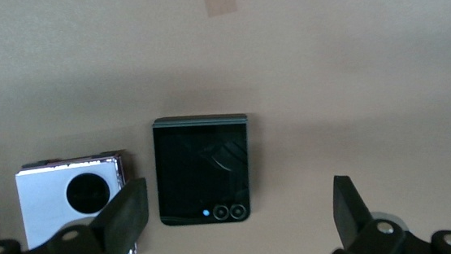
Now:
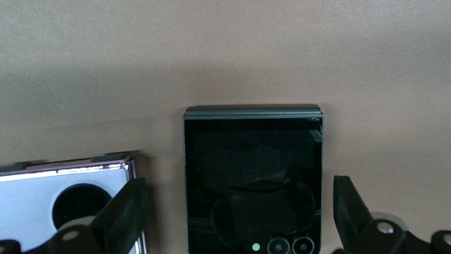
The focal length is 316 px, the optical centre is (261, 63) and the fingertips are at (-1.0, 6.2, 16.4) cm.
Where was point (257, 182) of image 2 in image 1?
[205, 168]
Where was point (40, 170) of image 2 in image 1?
[56, 165]
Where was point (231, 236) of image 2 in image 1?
[188, 206]
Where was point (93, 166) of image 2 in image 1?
[93, 161]
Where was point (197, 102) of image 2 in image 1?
[162, 113]
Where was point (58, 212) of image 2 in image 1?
[71, 193]
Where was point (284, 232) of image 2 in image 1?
[224, 202]
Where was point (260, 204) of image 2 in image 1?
[207, 183]
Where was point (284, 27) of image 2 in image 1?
[221, 61]
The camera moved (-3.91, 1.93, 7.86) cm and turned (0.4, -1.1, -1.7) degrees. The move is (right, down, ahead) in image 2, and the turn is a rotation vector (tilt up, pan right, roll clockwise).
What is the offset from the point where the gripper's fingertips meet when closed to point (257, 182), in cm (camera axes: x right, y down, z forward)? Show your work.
Same point in image 1: (205, 168)
Lens distortion: small
Corrected for the turn = (205, 168) rotated by (-0.4, 1.1, 1.7) degrees = (208, 168)
Disparity in x = 208 - 257 = -49 px
Pixels from centre = 208 - 261 = -53 px
Depth = (focal length · move right - pixels from centre · move ahead) / disparity = (316 · (-3.91) - (-53) · 7.86) / (-49) = (-1235.56 - (-416.58)) / (-49) = -818.98 / (-49) = 16.7 cm
Right of the camera = (x - centre x) · depth / focal length = (257 - 261) · 16.7 / 316 = -0.2 cm
Down from the camera = (y - centre y) · depth / focal length = (182 - 63) · 16.7 / 316 = 6.3 cm
Offset = (right, down, depth) - fingertips = (-0.2, 6.3, 16.7) - (-1.0, 6.2, 16.4) = (0.8, 0.1, 0.3) cm
Would the fingertips close on that exact spot? yes
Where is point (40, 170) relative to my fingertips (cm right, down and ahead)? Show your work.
Same point in image 1: (56, 165)
Lens distortion: small
Corrected for the turn = (56, 165) rotated by (-0.4, 1.1, 1.7) degrees = (61, 160)
Disparity in x = 61 - 40 = 21 px
Pixels from centre = 61 - 261 = -200 px
Depth = (focal length · move right - pixels from centre · move ahead) / disparity = (316 · (-3.91) - (-200) · 7.86) / 21 = (-1235.56 - (-1572)) / 21 = 336.44 / 21 = 16.0 cm
Right of the camera = (x - centre x) · depth / focal length = (40 - 261) · 16.0 / 316 = -11.2 cm
Down from the camera = (y - centre y) · depth / focal length = (170 - 63) · 16.0 / 316 = 5.4 cm
Offset = (right, down, depth) - fingertips = (-11.2, 5.4, 16.0) - (-1.0, 6.2, 16.4) = (-10.2, -0.8, -0.4) cm
Would the fingertips close on that exact spot? no
